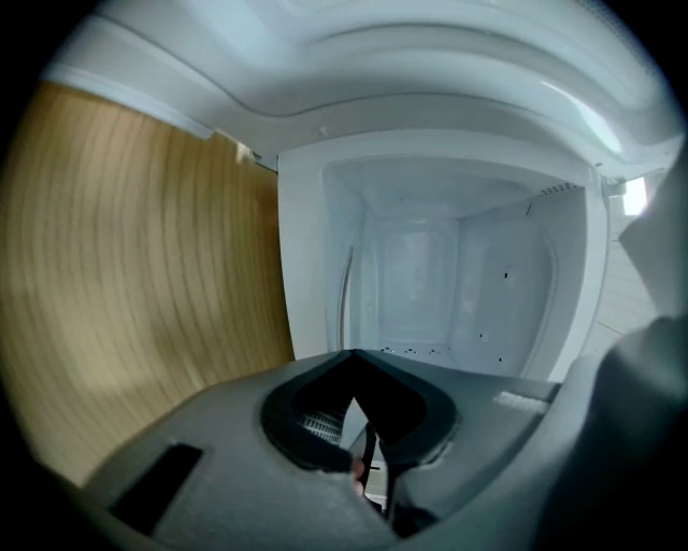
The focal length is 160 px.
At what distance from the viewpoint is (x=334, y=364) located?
88 millimetres

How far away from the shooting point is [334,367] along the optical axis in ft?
0.283

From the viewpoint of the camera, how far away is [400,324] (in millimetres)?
323

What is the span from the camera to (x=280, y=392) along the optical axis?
0.190ft

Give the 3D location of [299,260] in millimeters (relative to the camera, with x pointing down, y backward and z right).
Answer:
(-7, -90, -26)

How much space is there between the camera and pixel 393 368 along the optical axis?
0.078 metres

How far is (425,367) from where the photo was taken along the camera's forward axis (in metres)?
0.073

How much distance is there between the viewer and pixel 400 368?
0.076 meters

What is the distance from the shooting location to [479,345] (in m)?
0.214

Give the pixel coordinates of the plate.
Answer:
(343, 309)
